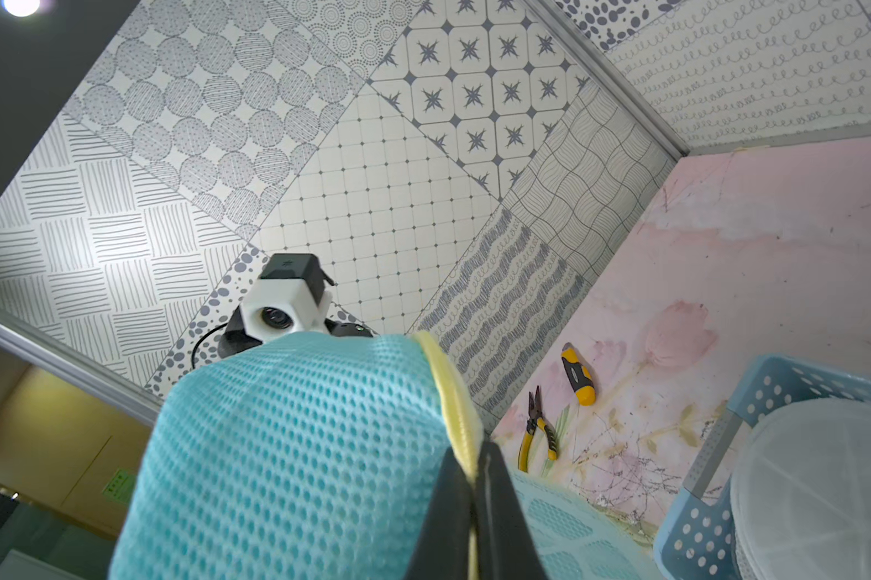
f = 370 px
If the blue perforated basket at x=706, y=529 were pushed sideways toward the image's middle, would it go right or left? left
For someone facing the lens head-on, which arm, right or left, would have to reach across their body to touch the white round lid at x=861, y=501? right
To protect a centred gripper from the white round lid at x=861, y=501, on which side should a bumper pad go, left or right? right
